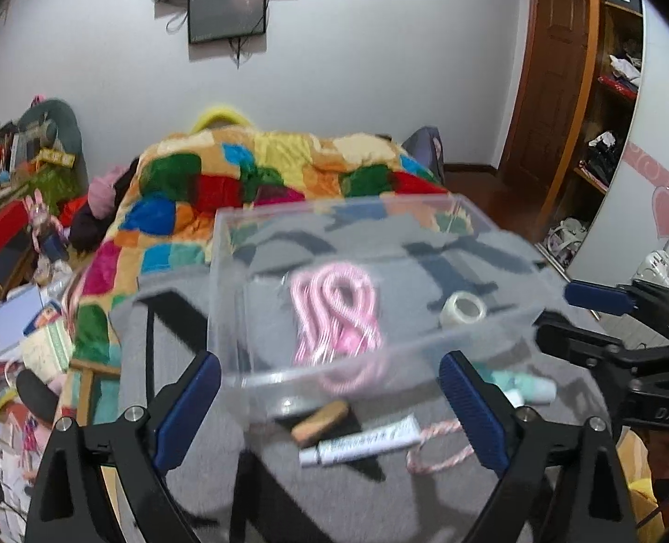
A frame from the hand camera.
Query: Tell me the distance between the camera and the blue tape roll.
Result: There isn't a blue tape roll in this view.
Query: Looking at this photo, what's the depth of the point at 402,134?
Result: Looks like 1760 millimetres.
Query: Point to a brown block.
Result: 321,421
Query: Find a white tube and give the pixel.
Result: 358,445
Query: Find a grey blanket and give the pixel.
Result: 377,509
